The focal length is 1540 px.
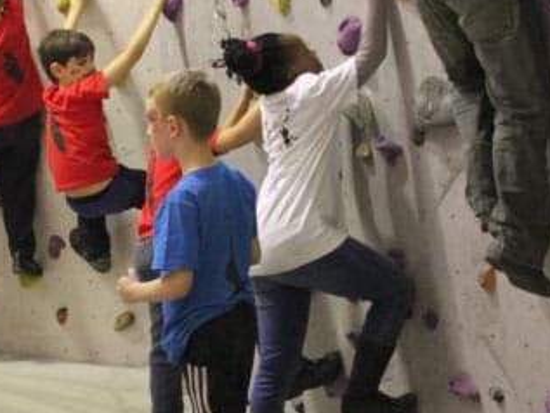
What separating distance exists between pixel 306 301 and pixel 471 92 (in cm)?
77

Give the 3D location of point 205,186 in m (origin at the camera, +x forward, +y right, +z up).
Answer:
(3.44, -0.16, 0.04)

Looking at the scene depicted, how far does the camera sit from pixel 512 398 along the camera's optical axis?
380 centimetres

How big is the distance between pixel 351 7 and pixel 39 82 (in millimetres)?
1691

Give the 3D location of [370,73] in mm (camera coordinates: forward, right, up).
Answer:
(3891, 240, 336)

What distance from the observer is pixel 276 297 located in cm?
395

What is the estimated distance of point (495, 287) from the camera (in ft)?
12.4

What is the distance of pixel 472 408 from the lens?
3.97m

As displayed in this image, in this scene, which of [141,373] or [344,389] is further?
[141,373]

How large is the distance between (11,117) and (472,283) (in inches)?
84.2

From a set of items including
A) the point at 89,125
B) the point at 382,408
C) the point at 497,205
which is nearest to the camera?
the point at 497,205

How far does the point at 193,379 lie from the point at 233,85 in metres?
1.54

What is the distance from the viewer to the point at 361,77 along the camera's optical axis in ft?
12.8

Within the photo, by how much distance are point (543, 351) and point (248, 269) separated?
717 mm

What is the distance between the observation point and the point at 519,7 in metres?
3.33

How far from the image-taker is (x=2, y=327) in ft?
19.1

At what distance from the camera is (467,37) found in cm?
345

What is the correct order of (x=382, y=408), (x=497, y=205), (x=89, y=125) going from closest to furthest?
(x=497, y=205) → (x=382, y=408) → (x=89, y=125)

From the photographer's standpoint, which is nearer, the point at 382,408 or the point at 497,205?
the point at 497,205

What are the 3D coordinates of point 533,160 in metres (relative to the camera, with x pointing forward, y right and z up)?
(3.37, 0.56, 0.10)

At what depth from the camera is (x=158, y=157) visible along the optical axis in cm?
410

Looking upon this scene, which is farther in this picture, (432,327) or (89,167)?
(89,167)

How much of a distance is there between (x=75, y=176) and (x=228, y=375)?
5.86 feet
